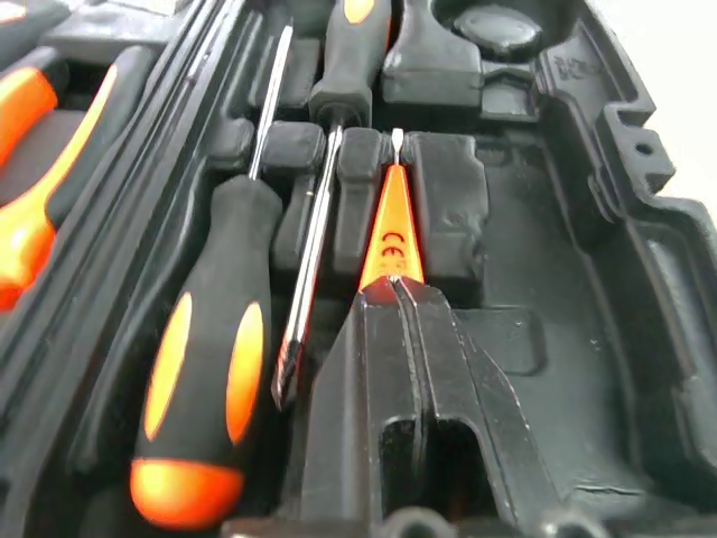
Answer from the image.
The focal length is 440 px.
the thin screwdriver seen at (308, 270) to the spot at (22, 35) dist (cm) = 14.6
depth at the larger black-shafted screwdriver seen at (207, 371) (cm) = 8.7
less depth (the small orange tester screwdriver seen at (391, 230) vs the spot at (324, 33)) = small orange tester screwdriver seen at (391, 230)
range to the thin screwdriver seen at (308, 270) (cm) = 11.0
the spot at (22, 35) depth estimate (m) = 0.158
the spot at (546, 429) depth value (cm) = 9.9
